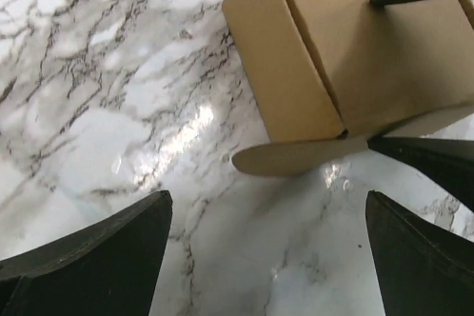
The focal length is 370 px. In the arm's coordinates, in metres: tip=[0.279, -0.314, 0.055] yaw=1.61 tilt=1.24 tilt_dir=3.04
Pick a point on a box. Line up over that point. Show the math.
Box: pixel (343, 70)
Where the gripper would land: (240, 217)
Gap right in the image ≈ 0.024 m
Gap up in the image ≈ 0.051 m
Image right, in the arm's axes = (cos(yaw), sin(yaw)) = (cos(1.61), sin(1.61)) = (-0.039, 0.999)
Image up, in the arm's axes = (-sin(yaw), cos(yaw)) = (-0.999, -0.039)
Move = gap right × image right + gap up × image up = 0.024 × (-0.039, 0.999) + 0.051 × (-0.999, -0.039) = (-0.052, 0.022) m
Target = tip + move = (0.279, -0.314) + (-0.052, 0.022) = (0.227, -0.292) m
Length of the move = √((-0.052)² + 0.022²) = 0.056 m
Lined up before moving (within 0.02 m)? 0.056 ≥ 0.02, so no
